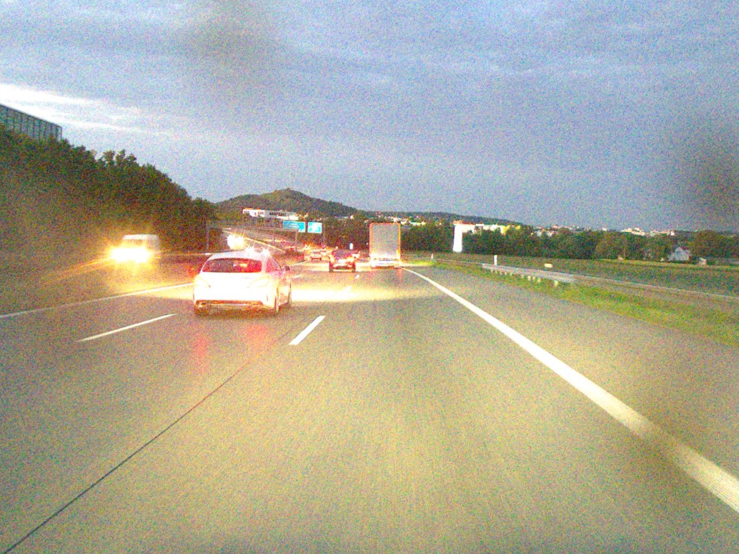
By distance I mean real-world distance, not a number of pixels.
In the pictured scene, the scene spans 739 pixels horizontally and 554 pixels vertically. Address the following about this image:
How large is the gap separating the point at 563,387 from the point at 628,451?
328 centimetres

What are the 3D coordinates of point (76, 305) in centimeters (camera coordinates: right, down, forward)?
(-778, 71, 2500)

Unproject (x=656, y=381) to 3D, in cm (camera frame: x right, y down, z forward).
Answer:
(344, 119, 1085)

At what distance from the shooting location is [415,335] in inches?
656

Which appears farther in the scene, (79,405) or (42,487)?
(79,405)

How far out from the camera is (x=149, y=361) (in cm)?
1265

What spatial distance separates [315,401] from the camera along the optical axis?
369 inches

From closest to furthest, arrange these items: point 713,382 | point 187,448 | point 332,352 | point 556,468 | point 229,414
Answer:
point 556,468 → point 187,448 → point 229,414 → point 713,382 → point 332,352

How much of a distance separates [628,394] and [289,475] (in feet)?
16.2

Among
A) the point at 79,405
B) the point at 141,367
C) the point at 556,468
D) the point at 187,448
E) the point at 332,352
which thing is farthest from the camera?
the point at 332,352

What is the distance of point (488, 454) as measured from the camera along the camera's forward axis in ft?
22.6

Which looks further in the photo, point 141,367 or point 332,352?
point 332,352

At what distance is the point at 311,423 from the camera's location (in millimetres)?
8146

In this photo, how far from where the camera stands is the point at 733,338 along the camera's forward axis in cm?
1573

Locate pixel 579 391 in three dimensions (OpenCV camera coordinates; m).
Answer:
(2.31, 1.20, 10.01)

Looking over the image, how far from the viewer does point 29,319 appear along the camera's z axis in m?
20.2

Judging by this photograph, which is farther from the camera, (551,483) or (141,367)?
(141,367)

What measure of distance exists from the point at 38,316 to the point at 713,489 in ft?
59.5

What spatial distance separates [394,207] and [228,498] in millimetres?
72312

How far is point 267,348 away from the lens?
14261mm

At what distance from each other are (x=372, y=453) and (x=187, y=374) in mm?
4884

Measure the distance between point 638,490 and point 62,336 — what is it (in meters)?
12.6

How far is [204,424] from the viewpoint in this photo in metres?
8.15
